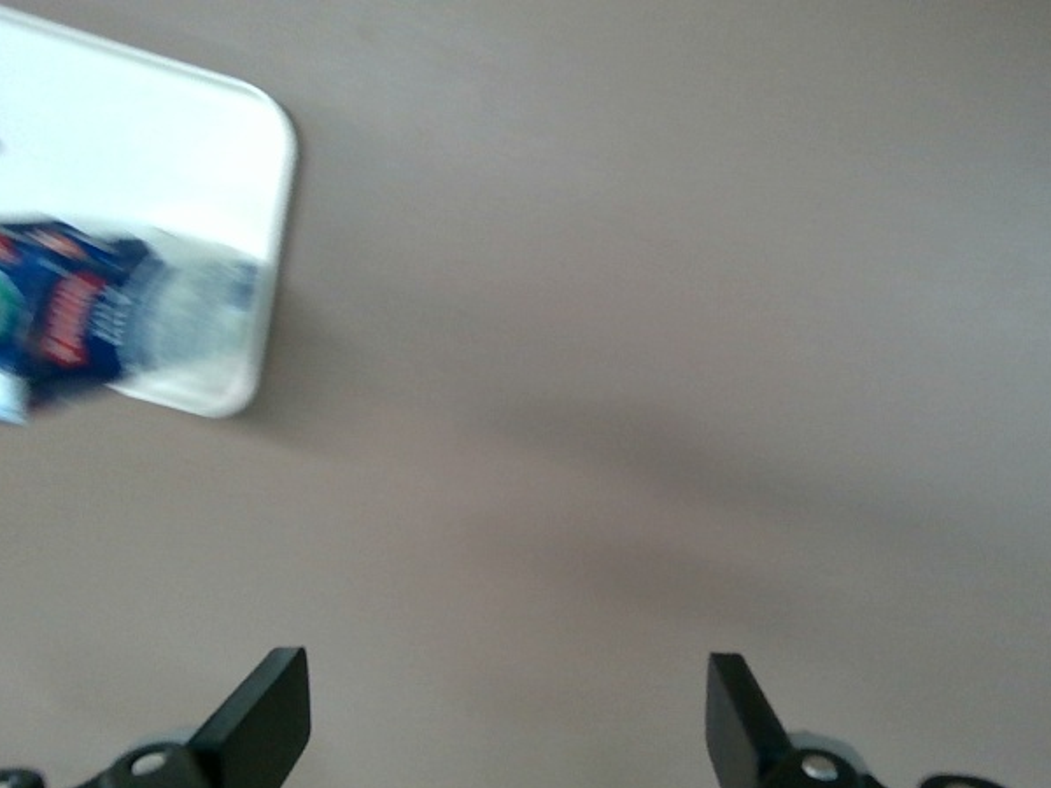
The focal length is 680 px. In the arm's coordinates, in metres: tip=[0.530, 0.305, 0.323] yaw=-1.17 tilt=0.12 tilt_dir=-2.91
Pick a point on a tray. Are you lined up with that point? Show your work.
Tray: pixel (162, 132)
Going straight down, the gripper lands at: (548, 402)
Error right in the picture ≈ -0.247 m
Error up in the picture ≈ 0.183 m
Picture right, in the arm's axes = (cos(yaw), sin(yaw)) = (cos(-1.17), sin(-1.17)) = (0.390, -0.921)
Picture up, in the arm's axes = (-sin(yaw), cos(yaw)) = (0.921, 0.390)
Move = error right * picture right + error up * picture up = -0.247 * (0.390, -0.921) + 0.183 * (0.921, 0.390) = (0.072, 0.299) m
Target = tip + move = (0.530, 0.305) + (0.072, 0.299) = (0.602, 0.604) m
Length of the move = sqrt(0.072^2 + 0.299^2) = 0.308 m
Lined up (within 0.02 m)? 0.308 >= 0.02, so no
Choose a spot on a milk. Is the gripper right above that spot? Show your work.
Milk: pixel (72, 326)
Going straight down, the gripper lands at: (548, 402)
Error right in the picture ≈ -0.216 m
Error up in the picture ≈ 0.071 m
Picture right, in the arm's axes = (cos(yaw), sin(yaw)) = (cos(-1.17), sin(-1.17)) = (0.390, -0.921)
Picture up, in the arm's axes = (-sin(yaw), cos(yaw)) = (0.921, 0.390)
Move = error right * picture right + error up * picture up = -0.216 * (0.390, -0.921) + 0.071 * (0.921, 0.390) = (-0.019, 0.227) m
Target = tip + move = (0.530, 0.305) + (-0.019, 0.227) = (0.511, 0.532) m
Length of the move = sqrt((-0.019)^2 + 0.227^2) = 0.228 m
Lined up (within 0.02 m)? 0.228 >= 0.02, so no
